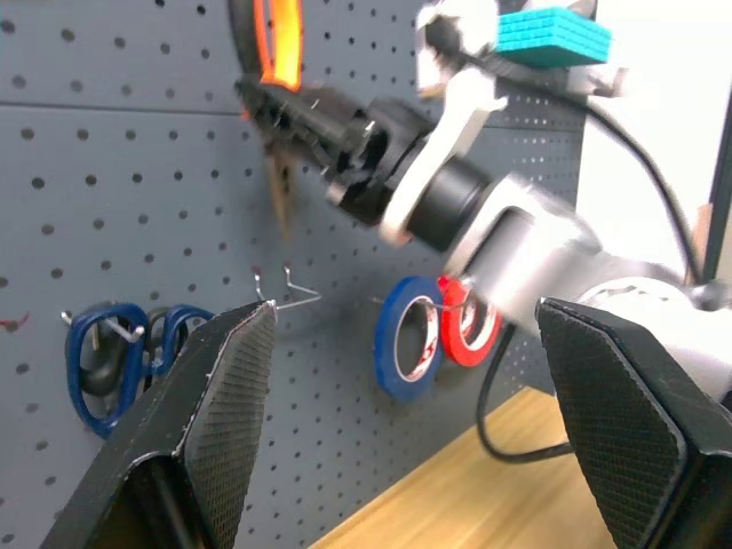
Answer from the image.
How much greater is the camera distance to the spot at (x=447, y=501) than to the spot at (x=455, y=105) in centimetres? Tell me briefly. 25.5cm, approximately.
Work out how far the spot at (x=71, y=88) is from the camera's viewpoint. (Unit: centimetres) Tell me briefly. That's 23.7cm.
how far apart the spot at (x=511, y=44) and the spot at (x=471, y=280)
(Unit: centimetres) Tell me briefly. Around 39.1cm.
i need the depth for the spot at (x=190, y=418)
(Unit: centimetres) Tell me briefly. Estimated at 6.3cm.
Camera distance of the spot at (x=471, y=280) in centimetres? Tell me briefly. Somewhere near 23.3cm.
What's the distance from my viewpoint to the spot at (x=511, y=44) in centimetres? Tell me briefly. The spot at (x=511, y=44) sits about 50.2cm away.
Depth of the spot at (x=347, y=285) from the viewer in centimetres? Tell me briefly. The camera is 39.5cm from the spot at (x=347, y=285).
